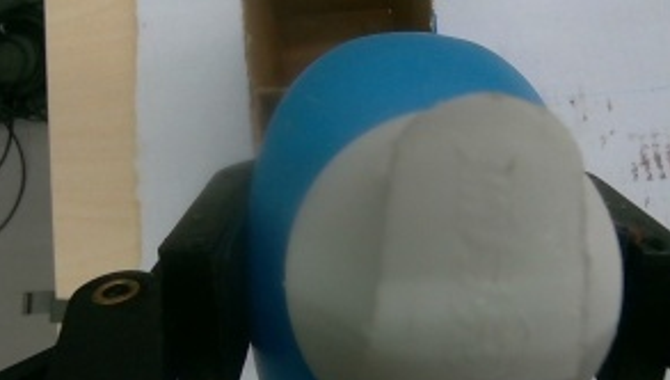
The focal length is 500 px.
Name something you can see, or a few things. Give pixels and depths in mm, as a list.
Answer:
- grey cap [453,266]: 57 mm

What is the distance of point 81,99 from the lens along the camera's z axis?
448 millimetres

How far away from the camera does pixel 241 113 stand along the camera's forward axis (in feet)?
1.41

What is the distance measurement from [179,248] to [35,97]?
1.23 metres

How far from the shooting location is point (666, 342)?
7.5cm

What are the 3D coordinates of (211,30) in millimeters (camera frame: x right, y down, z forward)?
(-108, -140, 433)

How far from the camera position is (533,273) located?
5.7 cm

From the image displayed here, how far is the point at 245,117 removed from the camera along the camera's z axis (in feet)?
1.41

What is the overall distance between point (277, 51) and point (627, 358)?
0.34m

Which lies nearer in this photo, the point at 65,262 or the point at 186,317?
the point at 186,317

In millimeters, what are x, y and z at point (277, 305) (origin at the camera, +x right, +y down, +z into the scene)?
(-9, 18, 77)

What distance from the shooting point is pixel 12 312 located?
113.2 centimetres

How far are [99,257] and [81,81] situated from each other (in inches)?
6.23

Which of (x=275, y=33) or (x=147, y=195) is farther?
(x=147, y=195)

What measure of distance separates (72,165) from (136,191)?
0.07 meters

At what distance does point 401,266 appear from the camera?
58 mm

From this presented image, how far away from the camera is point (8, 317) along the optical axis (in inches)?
44.57

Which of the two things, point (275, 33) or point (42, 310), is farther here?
point (42, 310)
